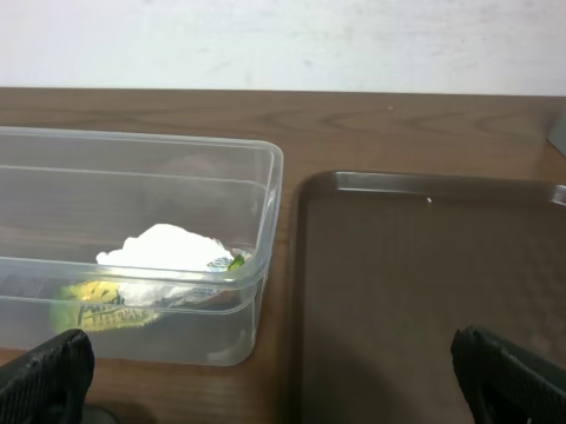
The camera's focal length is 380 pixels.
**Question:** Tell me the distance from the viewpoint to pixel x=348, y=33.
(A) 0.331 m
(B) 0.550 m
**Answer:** (B) 0.550 m

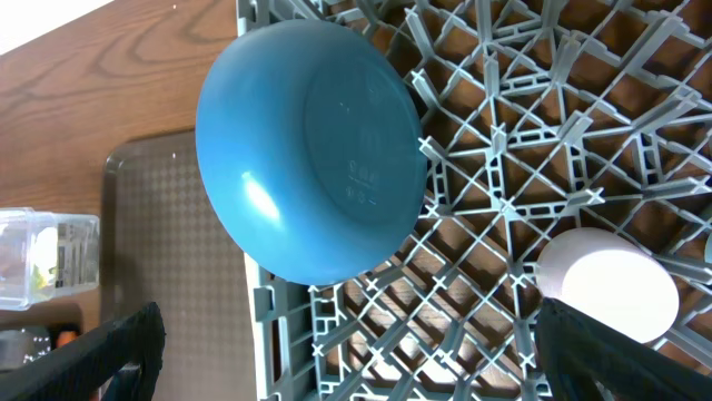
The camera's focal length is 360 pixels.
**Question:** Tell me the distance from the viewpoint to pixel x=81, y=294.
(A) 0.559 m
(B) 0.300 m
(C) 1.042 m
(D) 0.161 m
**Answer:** (A) 0.559 m

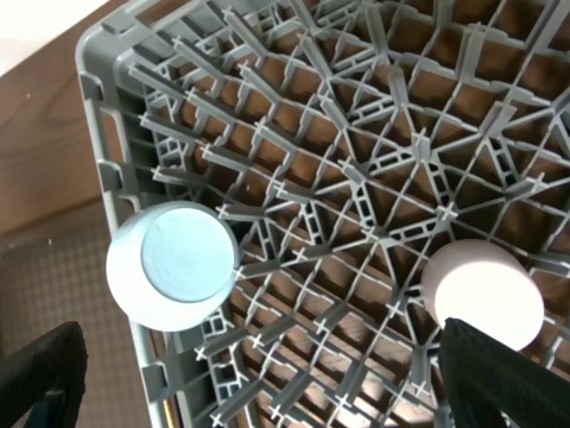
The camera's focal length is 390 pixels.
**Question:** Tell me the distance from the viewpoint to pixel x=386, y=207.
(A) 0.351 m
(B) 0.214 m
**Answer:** (A) 0.351 m

